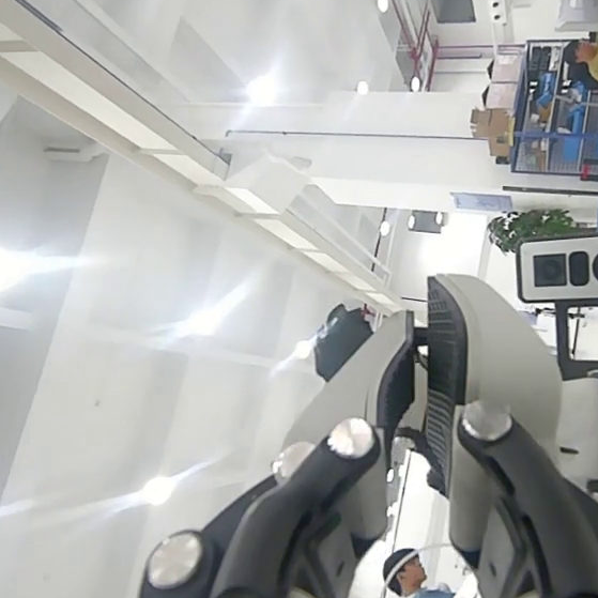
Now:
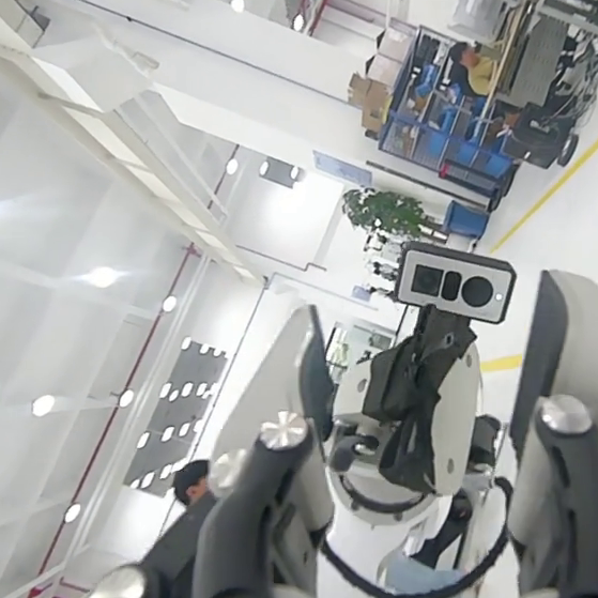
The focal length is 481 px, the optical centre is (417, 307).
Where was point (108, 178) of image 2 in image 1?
[291, 265]
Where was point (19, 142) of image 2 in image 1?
[228, 255]
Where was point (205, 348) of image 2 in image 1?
hidden
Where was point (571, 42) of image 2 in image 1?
out of view
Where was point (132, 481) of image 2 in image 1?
hidden
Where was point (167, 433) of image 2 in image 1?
hidden
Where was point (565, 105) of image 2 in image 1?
out of view
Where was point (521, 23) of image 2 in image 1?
out of view
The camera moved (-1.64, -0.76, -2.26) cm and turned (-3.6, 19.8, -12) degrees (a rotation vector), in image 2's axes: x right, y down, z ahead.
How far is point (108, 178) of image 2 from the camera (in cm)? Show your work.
Same point in image 1: (291, 265)
Lens distortion: small
Without the rotation = (291, 265) rotated by (3.6, -19.8, 12) degrees = (104, 175)
Disparity in x = 104 - 108 = -4 px, too small to triangulate
Estimated depth ≈ 593.4 cm
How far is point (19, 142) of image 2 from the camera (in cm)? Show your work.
Same point in image 1: (228, 255)
Lens distortion: small
Without the rotation = (228, 255) rotated by (3.6, -19.8, 12) degrees = (16, 140)
Disparity in x = 16 - 19 = -3 px, too small to triangulate
Estimated depth ≈ 480.2 cm
